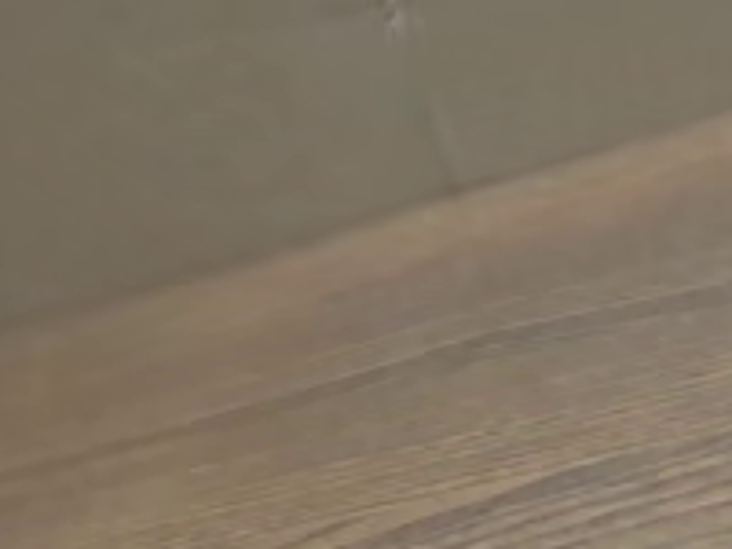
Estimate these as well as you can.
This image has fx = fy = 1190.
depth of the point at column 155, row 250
around 0.69 m
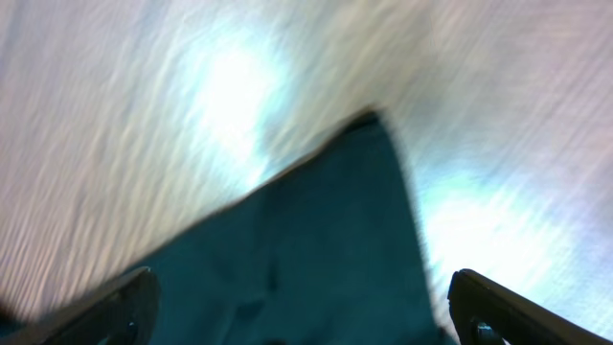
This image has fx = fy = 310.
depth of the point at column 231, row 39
around 0.22 m
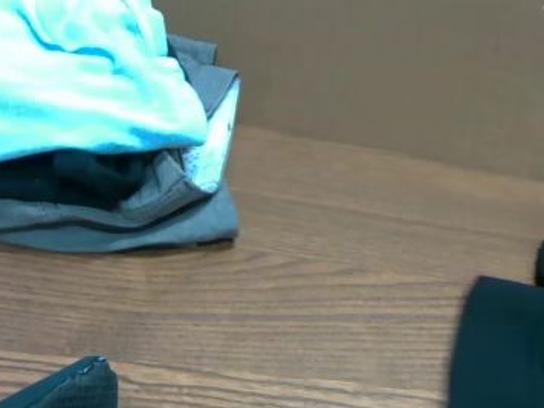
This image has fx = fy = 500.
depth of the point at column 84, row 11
around 0.38 m
